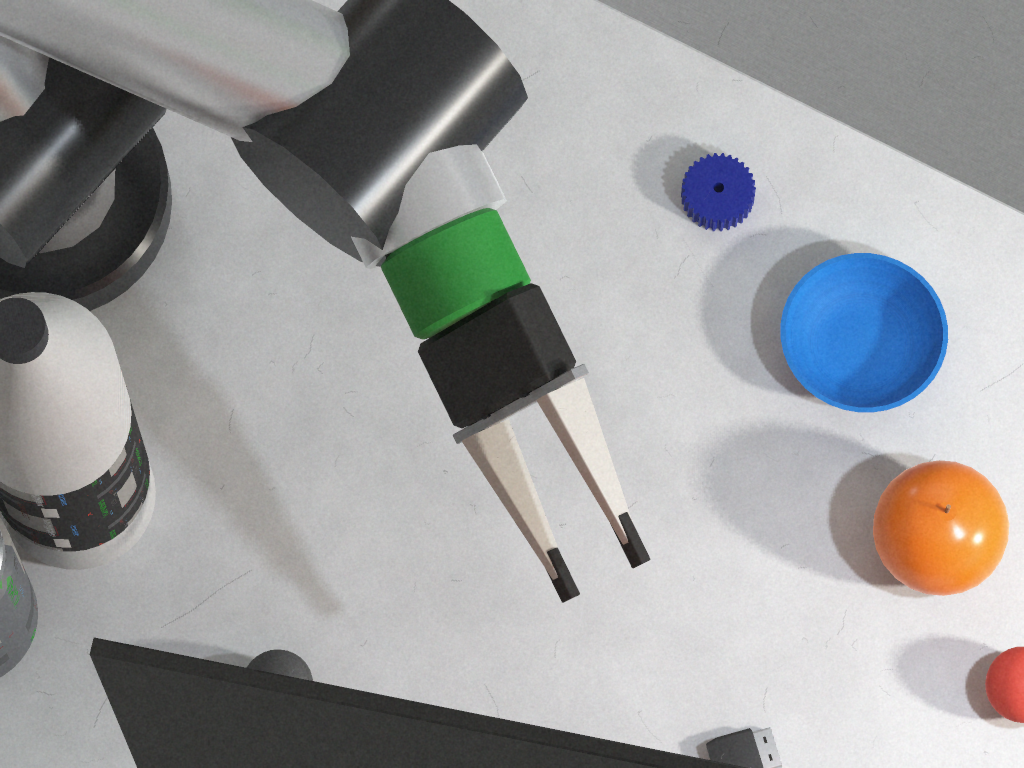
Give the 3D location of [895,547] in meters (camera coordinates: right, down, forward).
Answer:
(0.212, 0.090, 2.337)

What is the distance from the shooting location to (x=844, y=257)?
2.418 meters

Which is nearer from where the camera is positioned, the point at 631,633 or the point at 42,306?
the point at 42,306

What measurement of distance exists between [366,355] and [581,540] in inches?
6.50

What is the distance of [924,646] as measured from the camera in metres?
2.377

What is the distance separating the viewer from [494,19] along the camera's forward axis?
2.490 metres

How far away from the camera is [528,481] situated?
2266 millimetres

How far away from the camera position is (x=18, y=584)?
228.9cm

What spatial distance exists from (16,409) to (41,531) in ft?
0.605

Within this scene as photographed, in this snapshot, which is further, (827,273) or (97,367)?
(827,273)

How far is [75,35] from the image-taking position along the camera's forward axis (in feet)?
7.173

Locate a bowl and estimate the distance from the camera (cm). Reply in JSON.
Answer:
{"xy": [864, 332], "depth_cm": 242.7}

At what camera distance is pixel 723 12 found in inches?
128.70

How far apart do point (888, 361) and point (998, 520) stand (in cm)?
13.3

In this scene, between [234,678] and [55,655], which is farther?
[55,655]

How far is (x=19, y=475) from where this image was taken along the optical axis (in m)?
2.211

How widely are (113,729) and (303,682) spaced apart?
0.510 meters

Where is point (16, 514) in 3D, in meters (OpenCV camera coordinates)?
(-0.270, 0.071, 2.304)
